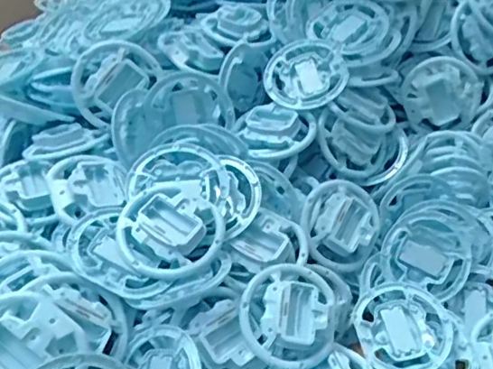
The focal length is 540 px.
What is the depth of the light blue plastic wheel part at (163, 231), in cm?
53.3
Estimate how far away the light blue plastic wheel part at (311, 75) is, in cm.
66.9
